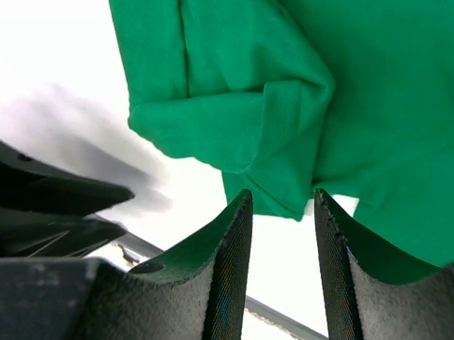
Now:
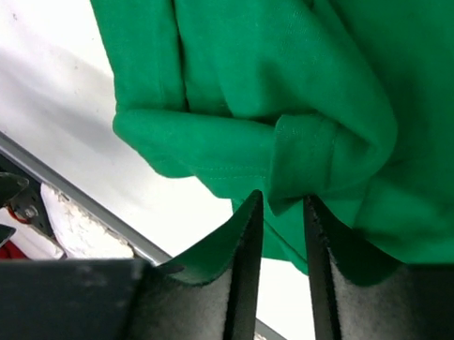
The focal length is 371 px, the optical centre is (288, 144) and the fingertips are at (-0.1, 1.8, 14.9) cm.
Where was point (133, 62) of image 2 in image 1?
[148, 70]
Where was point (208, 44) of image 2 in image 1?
[214, 46]
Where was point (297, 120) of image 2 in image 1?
[277, 83]
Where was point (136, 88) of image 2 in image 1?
[149, 90]
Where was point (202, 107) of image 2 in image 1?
[202, 93]
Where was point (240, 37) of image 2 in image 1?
[240, 36]
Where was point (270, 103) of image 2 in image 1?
[257, 76]
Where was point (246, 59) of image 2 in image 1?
[242, 50]
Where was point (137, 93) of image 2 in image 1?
[149, 93]
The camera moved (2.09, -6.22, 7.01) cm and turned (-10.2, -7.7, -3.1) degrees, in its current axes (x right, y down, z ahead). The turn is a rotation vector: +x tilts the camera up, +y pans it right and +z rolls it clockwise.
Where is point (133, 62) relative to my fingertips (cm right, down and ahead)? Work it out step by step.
Same point in image 1: (148, 70)
Lens distortion: small
Without the rotation = (148, 70) rotated by (10.2, 7.7, 3.1) degrees = (203, -4)
Parallax in x = 203 - 133 = 70 px
Pixels from centre = 203 - 288 = -85 px
Depth = (focal length * move right - pixels from centre * move ahead) / parallax = (371 * 2.09 - (-85) * 7.01) / 70 = (775.39 - (-595.85)) / 70 = 1371.24 / 70 = 19.6 cm
Right of the camera = (x - centre x) * depth / focal length = (133 - 288) * 19.6 / 371 = -8.2 cm
Down from the camera = (y - centre y) * depth / focal length = (62 - 144) * 19.6 / 371 = -4.3 cm
From the fingertips = (right, down, depth) - fingertips = (-8.2, -4.3, 19.6) - (-0.1, 1.8, 14.9) = (-8.1, -6.1, 4.7) cm
Would the fingertips close on that exact spot? no
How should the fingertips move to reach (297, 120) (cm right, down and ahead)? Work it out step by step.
Same point in image 1: (277, 83)
Lens distortion: small
Without the rotation = (277, 83) rotated by (10.2, 7.7, 3.1) degrees = (333, 13)
Parallax in y = 13 - 120 = -107 px
Pixels from centre = 13 - 144 = -131 px
Depth = (focal length * move down - pixels from centre * move ahead) / parallax = (371 * (-6.22) - (-131) * 7.01) / (-107) = (-2307.62 - (-918.31)) / (-107) = -1389.31 / (-107) = 13.0 cm
Right of the camera = (x - centre x) * depth / focal length = (297 - 288) * 13.0 / 371 = 0.3 cm
Down from the camera = (y - centre y) * depth / focal length = (120 - 144) * 13.0 / 371 = -0.8 cm
From the fingertips = (right, down, depth) - fingertips = (0.3, -0.8, 13.0) - (-0.1, 1.8, 14.9) = (0.4, -2.6, -1.9) cm
Would the fingertips close on that exact spot? no
